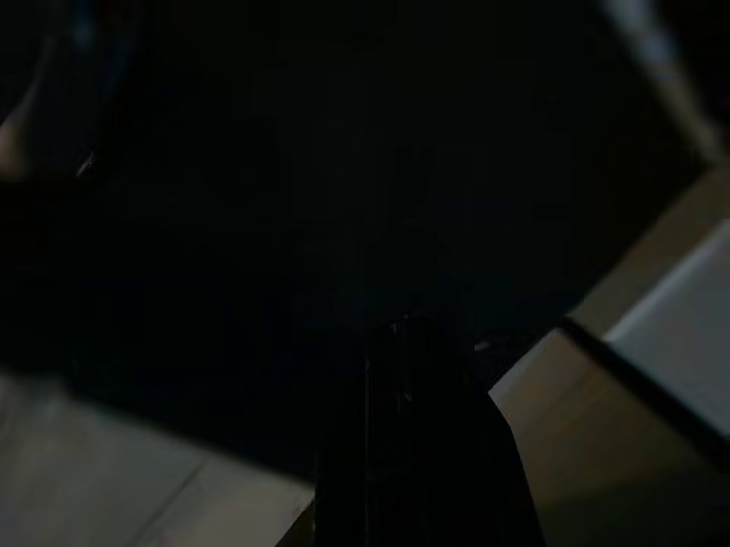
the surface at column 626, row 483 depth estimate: 783 mm
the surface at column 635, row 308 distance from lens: 794 mm
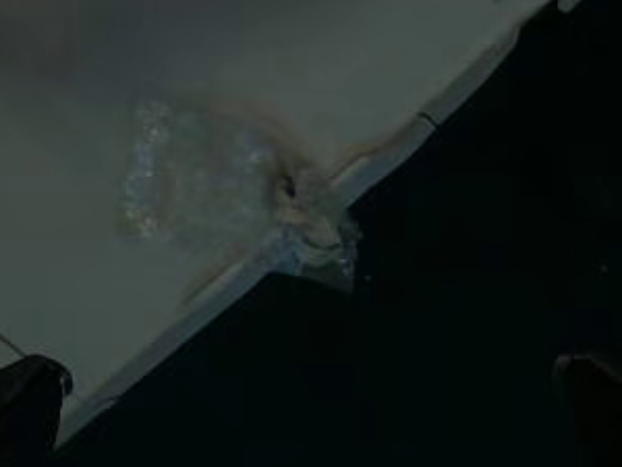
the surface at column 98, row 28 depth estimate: 600 mm
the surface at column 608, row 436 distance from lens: 101 mm
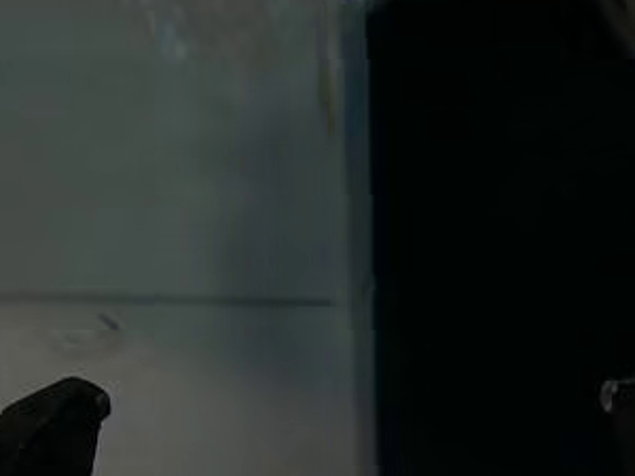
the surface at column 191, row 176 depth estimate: 679 mm
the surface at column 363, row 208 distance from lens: 678 mm
